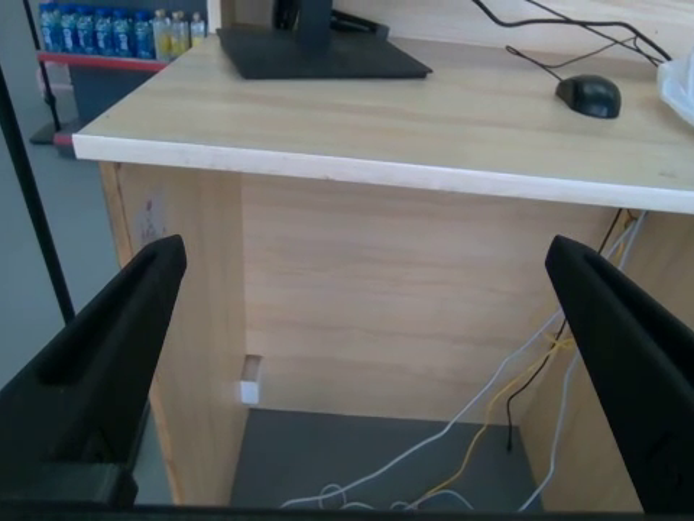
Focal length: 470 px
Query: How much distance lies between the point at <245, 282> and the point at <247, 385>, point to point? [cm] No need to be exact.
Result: ~27cm
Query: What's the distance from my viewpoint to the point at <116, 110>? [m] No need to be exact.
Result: Maybe 0.38m.
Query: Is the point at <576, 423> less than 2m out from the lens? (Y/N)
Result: Y
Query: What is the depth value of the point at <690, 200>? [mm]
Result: 366mm, roughly.
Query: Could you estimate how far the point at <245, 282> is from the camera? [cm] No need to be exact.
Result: 104cm, roughly.
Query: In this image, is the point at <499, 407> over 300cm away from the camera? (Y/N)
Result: N
